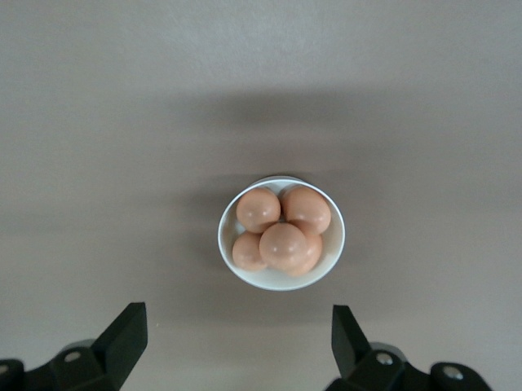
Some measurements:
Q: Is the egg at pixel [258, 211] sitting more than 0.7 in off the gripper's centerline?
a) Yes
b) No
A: a
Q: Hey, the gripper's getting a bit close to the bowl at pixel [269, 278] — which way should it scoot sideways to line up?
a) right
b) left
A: a
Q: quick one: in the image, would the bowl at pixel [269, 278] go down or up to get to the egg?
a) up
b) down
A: a
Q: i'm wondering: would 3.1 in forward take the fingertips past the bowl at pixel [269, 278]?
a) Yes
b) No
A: b
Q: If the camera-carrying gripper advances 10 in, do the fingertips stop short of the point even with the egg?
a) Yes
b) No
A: b
